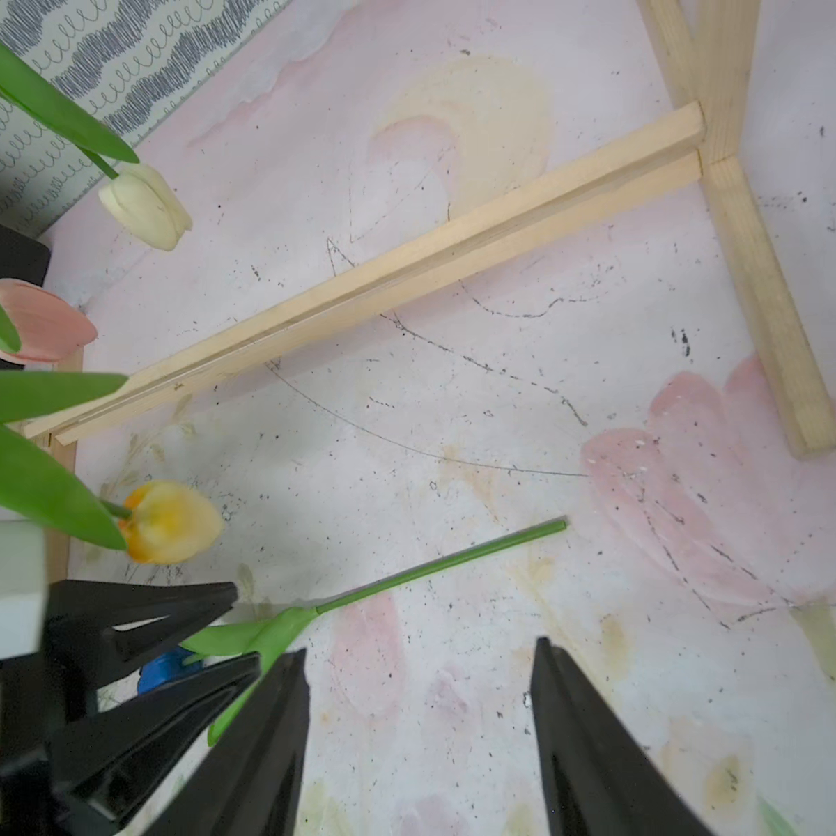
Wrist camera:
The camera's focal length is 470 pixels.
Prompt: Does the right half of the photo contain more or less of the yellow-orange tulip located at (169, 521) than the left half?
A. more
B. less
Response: B.

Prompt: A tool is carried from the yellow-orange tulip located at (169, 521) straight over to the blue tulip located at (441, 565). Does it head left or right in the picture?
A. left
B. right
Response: B.

